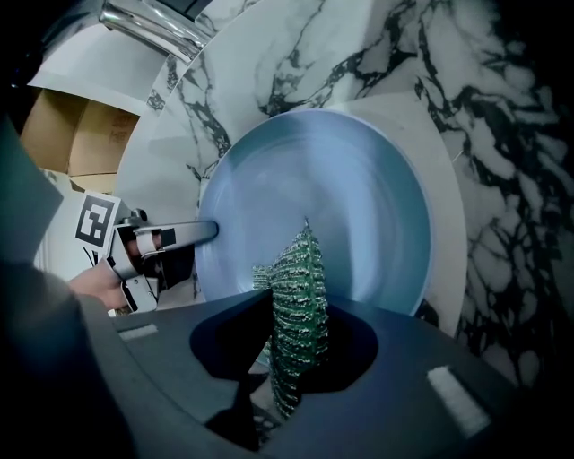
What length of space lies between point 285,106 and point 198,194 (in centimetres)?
24.9

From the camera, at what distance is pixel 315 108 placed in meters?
0.133

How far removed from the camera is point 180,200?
9.19 inches

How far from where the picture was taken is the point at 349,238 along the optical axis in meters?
0.107

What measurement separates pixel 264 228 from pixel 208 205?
99 millimetres

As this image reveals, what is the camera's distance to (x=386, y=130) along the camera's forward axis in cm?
9.7

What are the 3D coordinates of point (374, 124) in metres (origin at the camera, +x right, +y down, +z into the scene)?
(0.086, -0.100, 0.103)

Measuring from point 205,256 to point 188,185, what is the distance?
17.8 cm

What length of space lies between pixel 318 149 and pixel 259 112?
3.85 inches

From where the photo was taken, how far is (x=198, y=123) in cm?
14.2

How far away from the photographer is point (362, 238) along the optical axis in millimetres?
100

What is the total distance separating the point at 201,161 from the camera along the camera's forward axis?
23.7 cm

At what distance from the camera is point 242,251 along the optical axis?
172mm

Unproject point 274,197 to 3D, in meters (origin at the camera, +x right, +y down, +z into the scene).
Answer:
(-0.015, -0.030, 0.150)

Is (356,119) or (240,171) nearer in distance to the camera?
(356,119)

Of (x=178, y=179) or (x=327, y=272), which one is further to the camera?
(x=178, y=179)

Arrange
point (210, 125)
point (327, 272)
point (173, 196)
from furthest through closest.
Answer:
1. point (173, 196)
2. point (210, 125)
3. point (327, 272)
